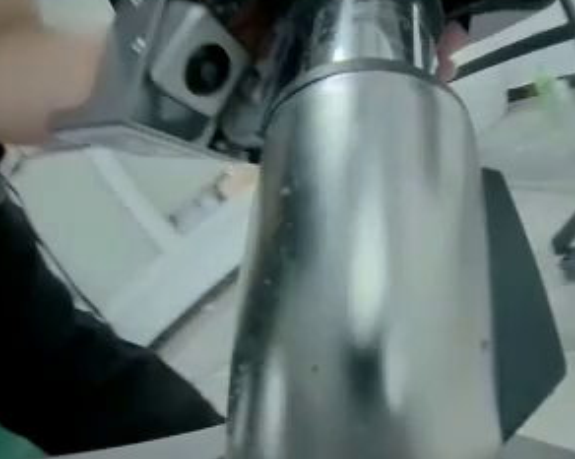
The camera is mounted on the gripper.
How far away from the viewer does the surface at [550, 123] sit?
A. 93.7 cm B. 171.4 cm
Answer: A
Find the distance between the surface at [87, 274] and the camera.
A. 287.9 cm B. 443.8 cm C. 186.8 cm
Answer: C
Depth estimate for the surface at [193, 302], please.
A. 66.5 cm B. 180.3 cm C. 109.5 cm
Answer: B
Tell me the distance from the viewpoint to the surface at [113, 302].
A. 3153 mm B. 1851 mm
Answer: B
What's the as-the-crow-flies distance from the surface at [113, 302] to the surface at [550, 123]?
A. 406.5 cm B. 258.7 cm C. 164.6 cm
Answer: B
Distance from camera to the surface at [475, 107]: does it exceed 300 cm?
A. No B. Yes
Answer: A
